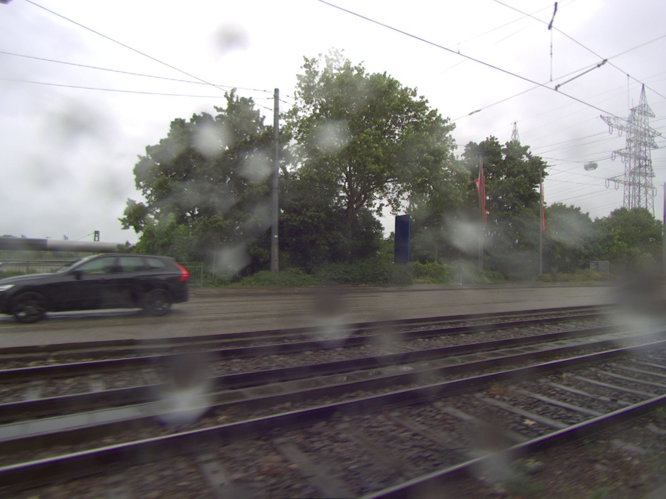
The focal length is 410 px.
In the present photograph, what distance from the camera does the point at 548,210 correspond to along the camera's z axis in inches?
1746

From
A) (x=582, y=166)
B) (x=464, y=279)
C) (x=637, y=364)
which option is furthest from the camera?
(x=464, y=279)

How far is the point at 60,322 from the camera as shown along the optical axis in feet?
30.9

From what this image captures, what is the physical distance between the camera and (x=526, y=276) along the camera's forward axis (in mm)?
43461

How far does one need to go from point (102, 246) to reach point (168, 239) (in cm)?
1749

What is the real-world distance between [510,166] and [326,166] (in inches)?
1042

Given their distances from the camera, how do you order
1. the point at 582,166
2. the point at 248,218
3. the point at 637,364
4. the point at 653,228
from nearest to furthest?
the point at 637,364, the point at 248,218, the point at 582,166, the point at 653,228

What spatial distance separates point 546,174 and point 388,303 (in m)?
36.4

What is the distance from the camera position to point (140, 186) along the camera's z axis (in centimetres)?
2534

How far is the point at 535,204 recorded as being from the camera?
146 feet

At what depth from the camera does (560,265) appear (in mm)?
48486

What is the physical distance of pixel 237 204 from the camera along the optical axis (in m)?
27.3

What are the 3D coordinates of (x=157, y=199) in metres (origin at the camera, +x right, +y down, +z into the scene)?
(-10.77, -2.96, 24.89)

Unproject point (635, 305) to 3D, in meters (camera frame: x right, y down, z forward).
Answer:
(11.74, 2.10, 16.30)

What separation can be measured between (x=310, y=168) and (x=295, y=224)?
3.43m

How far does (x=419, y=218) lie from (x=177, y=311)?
3494 cm

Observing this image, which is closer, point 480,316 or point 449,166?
point 480,316

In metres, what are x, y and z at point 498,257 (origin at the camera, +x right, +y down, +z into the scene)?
(16.15, 0.77, 40.52)

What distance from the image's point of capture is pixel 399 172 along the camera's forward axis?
24.4m

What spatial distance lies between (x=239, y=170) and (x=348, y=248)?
8.90m

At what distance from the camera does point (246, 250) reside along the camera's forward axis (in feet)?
91.0

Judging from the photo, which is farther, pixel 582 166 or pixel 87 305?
pixel 582 166
